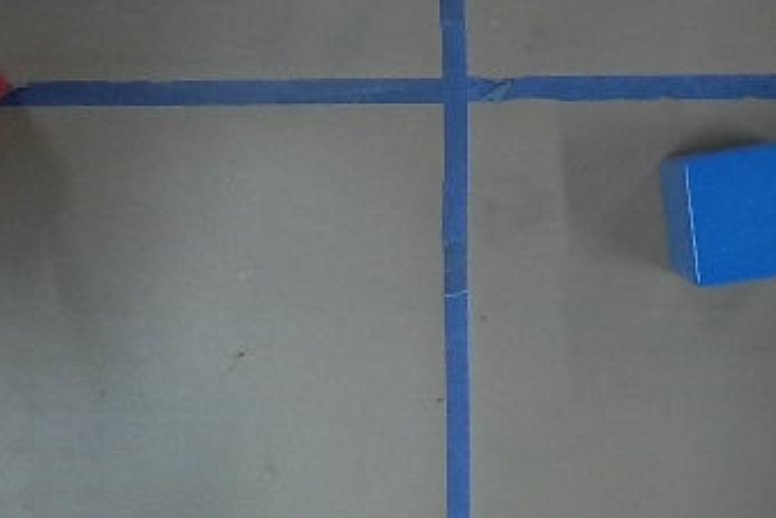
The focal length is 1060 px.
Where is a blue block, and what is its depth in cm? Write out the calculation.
Location: (740, 203)
Endpoints: (734, 150), (750, 276)
Size in pixels = √((750 - 734)² + (276 - 150)²) = 127 px
Actual size ≈ 4.8 cm
Depth = focal length · actual size / size in pixels = 1060 · 4.8 / 127 = 40.1 cm
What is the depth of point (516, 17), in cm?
43.7
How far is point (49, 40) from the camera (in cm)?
43.4
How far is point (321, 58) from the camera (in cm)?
43.8
